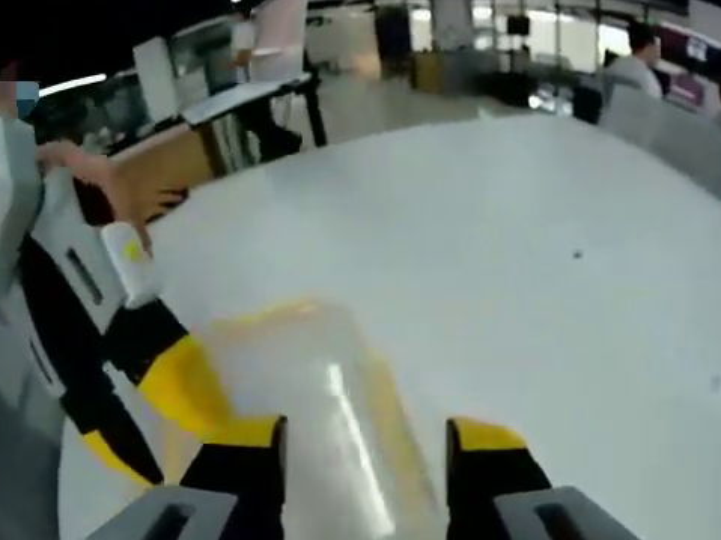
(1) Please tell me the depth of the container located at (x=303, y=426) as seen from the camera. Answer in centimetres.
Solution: 19.7 cm
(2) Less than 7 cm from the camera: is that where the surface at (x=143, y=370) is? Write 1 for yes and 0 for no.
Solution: 0
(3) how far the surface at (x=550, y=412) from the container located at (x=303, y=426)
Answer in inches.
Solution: 6.7 in
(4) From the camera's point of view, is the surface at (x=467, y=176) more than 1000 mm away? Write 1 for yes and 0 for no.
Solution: 0
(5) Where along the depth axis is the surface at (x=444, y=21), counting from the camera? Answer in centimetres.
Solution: 390.7 cm
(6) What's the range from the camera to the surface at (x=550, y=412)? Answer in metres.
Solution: 0.173 m
